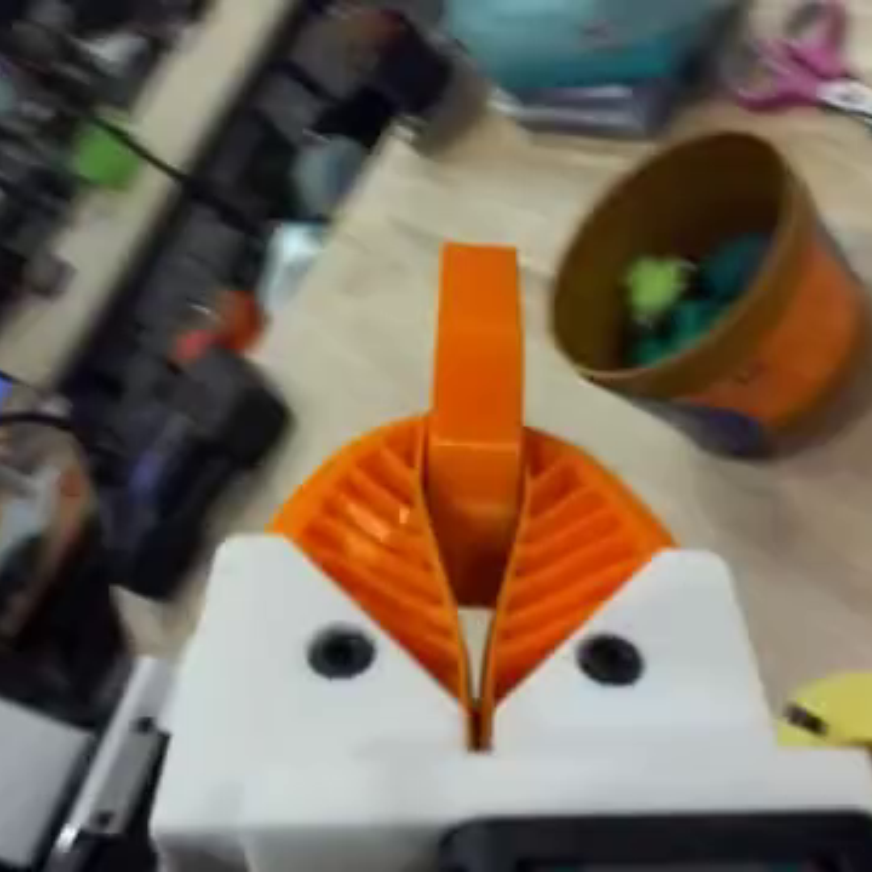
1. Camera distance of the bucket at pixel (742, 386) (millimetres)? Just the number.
397
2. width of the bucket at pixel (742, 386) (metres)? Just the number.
0.158
